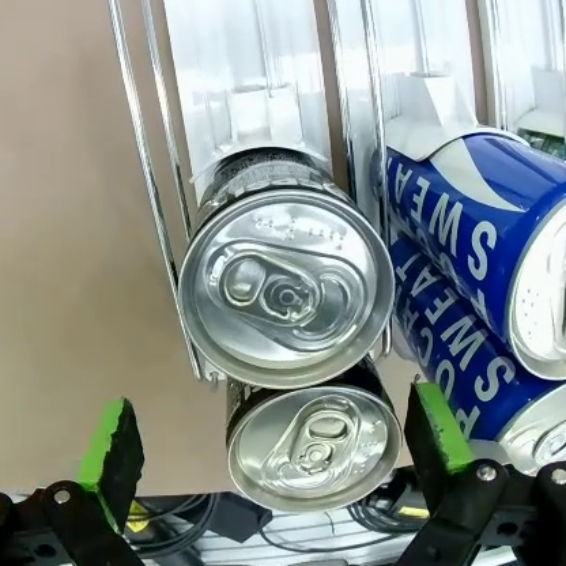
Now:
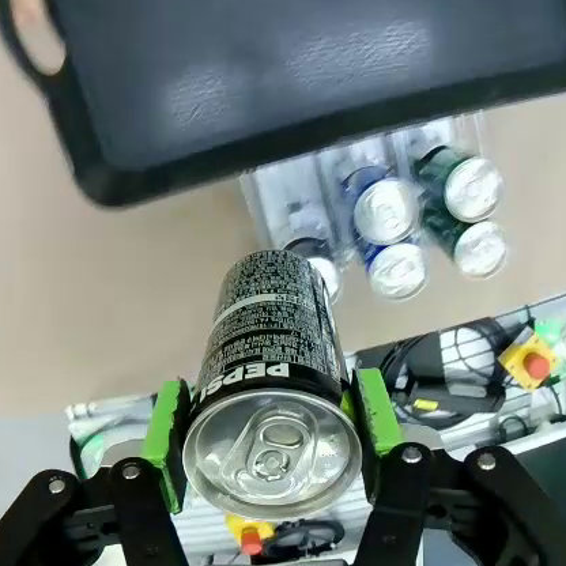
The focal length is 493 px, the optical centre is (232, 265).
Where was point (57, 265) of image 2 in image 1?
out of view
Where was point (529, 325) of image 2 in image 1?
out of view
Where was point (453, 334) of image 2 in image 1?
hidden
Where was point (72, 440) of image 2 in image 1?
out of view
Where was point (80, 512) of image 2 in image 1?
on the gripper
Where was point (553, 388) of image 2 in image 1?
out of view
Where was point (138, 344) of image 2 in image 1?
out of view
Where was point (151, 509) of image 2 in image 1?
on the gripper
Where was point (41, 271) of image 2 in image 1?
out of view
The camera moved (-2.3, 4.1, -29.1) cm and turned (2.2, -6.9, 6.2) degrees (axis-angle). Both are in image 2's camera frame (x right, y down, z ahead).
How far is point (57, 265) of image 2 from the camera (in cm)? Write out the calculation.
Match in image 1: out of view, so can't triangulate
Depth by eye ≈ 57.5 cm
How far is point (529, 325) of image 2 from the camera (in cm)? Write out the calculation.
Match in image 1: out of view, so can't triangulate
Depth by eye ≈ 70.6 cm
